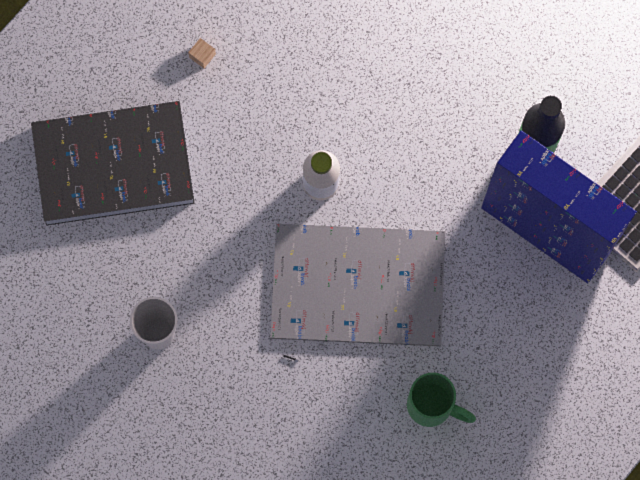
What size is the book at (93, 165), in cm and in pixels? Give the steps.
True span ≈ 21.8 cm
Edges: (38, 174), (186, 152)
Span in the image = sqrt((186 - 38)^2 + (174 - 152)^2) = 150 px
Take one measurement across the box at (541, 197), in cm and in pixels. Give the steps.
True span ≈ 19.1 cm
Edges: (496, 166), (612, 248)
Span in the image = sqrt((612 - 496)^2 + (248 - 166)^2) = 142 px
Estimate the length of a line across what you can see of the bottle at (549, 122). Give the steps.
True span ≈ 5.8 cm
Edges: (527, 112), (564, 129)
Span in the image = sqrt((564 - 527)^2 + (129 - 112)^2) = 41 px
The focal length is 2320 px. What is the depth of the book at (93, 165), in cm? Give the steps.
Distance = focal length * true span / span in the image = 2320 * 21.8 / 150 = 337.2 cm
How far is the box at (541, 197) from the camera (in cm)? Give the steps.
Distance = focal length * true span / span in the image = 2320 * 19.1 / 142 = 312.1 cm
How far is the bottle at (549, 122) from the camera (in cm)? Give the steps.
Distance = focal length * true span / span in the image = 2320 * 5.8 / 41 = 328.2 cm
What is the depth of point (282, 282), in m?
3.37
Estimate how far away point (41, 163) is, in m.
3.39
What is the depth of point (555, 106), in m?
3.20
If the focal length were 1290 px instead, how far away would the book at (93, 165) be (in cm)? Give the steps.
Distance = focal length * true span / span in the image = 1290 * 21.8 / 150 = 187.5 cm
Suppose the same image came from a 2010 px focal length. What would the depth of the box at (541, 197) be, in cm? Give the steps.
Distance = focal length * true span / span in the image = 2010 * 19.1 / 142 = 270.4 cm
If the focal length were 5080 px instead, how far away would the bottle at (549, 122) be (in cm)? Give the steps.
Distance = focal length * true span / span in the image = 5080 * 5.8 / 41 = 718.6 cm
